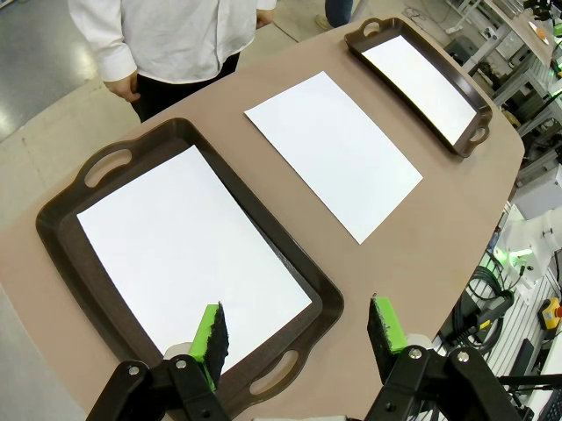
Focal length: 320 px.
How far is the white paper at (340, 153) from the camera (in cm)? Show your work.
Real size ≈ 29.3 cm
Edges: (286, 90), (391, 211)
Size in the image = √((391 - 286)² + (211 - 90)²) = 160 px
Distance from the camera = focal length · real size / size in the image = 320 · 29.3 / 160 = 58.6 cm
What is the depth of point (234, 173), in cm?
45.5
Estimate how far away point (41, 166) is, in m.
1.205
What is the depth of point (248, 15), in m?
0.635
